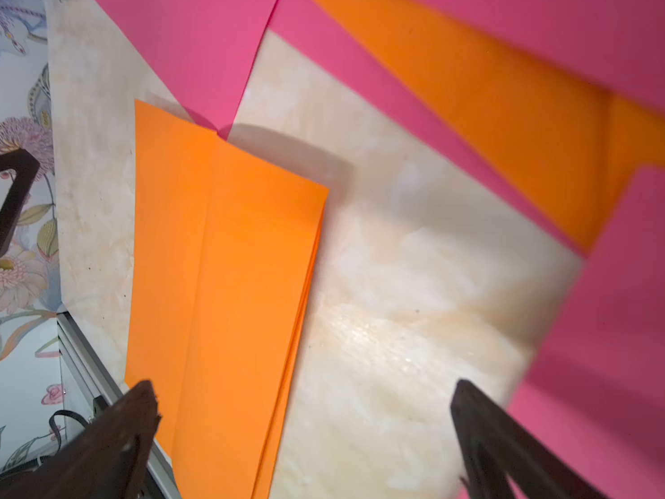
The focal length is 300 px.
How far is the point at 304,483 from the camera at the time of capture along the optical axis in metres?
0.193

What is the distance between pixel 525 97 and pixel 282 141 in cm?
10.9

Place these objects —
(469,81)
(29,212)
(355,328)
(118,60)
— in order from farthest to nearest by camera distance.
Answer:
(29,212), (118,60), (355,328), (469,81)

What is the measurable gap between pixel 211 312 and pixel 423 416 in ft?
0.484

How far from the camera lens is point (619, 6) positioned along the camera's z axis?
8.7cm

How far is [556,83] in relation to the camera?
0.099 m

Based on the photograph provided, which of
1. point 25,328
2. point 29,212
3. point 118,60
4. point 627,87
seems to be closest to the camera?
point 627,87

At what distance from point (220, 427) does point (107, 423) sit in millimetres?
176

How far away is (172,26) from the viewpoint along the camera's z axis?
201 millimetres

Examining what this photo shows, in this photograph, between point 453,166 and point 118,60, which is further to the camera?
point 118,60

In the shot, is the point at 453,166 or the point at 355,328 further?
the point at 355,328

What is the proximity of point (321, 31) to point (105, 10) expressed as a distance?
0.272 m

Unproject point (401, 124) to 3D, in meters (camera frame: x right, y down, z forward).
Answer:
(0.028, -0.049, 0.126)

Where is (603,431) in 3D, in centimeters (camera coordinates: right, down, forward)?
(8.5, 5.3, 10.8)

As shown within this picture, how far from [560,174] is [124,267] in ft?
1.194

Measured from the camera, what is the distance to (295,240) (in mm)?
153

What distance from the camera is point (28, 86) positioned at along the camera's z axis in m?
0.395

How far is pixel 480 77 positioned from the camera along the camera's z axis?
0.109 m

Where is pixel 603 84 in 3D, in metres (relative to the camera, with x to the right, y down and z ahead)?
(0.077, -0.044, 0.092)

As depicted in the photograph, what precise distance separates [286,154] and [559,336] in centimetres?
13.6

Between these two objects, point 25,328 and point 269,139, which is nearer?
point 269,139

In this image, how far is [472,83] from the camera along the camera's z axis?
11.0 centimetres

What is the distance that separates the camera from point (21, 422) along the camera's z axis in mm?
529
